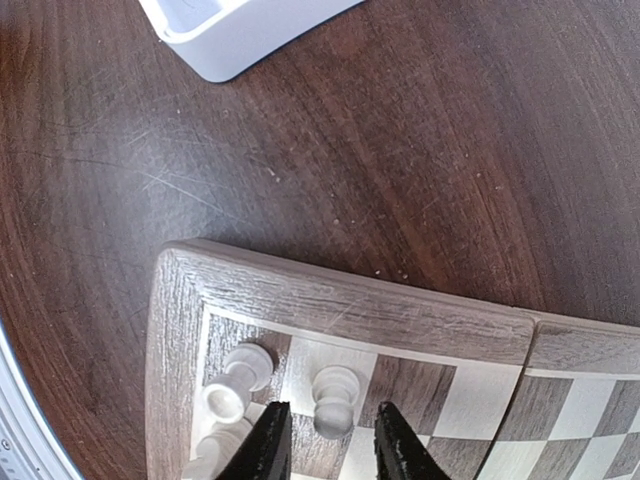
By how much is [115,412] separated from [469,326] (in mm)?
182

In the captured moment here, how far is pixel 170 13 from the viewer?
0.103 metres

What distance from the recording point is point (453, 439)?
10.9 cm

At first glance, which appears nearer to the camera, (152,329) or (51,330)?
(152,329)

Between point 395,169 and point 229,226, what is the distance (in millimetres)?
72

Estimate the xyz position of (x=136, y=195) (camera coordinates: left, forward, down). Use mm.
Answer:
(87, 140, -19)

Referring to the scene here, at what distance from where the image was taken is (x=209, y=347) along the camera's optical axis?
0.375ft

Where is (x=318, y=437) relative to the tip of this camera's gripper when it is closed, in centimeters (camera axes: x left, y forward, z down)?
(0.4, 2.1, 2.1)

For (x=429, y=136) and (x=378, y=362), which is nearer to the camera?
(x=378, y=362)

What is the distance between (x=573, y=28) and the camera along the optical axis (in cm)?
12.3

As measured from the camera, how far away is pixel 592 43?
123 mm

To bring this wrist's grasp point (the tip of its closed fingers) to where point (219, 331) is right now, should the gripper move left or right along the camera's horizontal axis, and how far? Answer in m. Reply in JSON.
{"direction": "left", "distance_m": 0.039}

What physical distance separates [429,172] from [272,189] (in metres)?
0.064

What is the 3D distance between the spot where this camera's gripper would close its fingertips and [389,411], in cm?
1.9

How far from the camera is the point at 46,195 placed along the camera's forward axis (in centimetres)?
14.3

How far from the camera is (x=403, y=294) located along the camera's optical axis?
0.111m

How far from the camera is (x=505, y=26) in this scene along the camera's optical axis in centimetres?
12.6

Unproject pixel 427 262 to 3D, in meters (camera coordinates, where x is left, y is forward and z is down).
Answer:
(-0.042, 0.133, 0.010)

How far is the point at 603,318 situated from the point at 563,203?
0.065 metres

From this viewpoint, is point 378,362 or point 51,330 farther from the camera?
point 51,330

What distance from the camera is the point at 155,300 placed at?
115mm

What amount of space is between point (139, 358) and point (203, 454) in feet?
0.244

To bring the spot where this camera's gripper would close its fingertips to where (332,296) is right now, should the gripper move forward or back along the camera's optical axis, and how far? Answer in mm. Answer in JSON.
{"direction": "forward", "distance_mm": 18}

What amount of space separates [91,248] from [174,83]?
9.0 cm

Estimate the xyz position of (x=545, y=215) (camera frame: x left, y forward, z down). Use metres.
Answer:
(-0.098, 0.129, -0.010)
